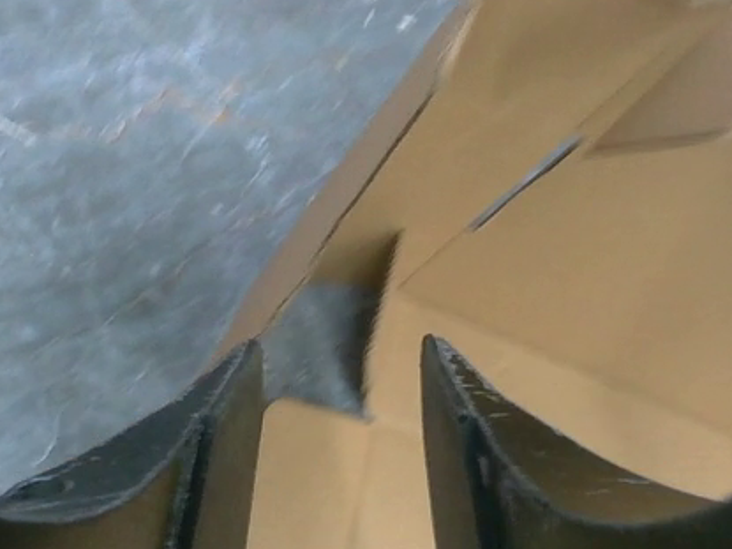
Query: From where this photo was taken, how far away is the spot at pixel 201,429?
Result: Around 9.9 cm.
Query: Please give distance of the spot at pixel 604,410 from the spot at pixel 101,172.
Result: 24.0 cm
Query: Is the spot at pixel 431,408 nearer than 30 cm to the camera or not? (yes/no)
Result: yes
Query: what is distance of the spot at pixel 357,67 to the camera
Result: Roughly 35.4 cm from the viewpoint.
